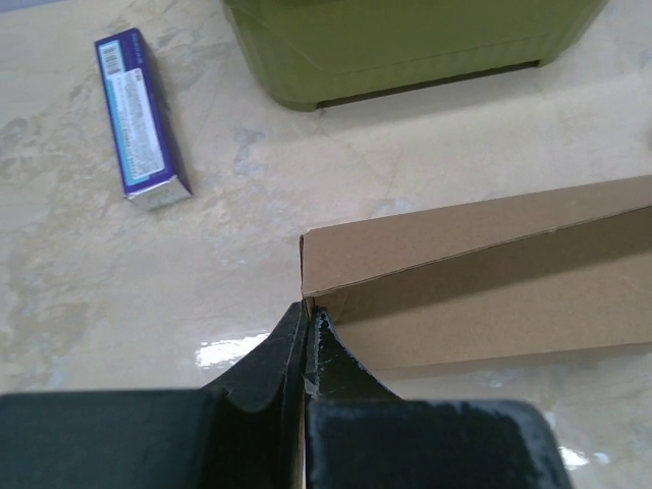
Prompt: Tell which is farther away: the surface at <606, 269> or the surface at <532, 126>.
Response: surface at <532, 126>

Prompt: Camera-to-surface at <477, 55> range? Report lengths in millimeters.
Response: 360

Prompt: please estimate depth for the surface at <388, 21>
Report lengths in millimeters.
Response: 300

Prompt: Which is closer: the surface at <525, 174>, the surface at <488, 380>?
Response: surface at <488, 380>

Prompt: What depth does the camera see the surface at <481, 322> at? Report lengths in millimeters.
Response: 167

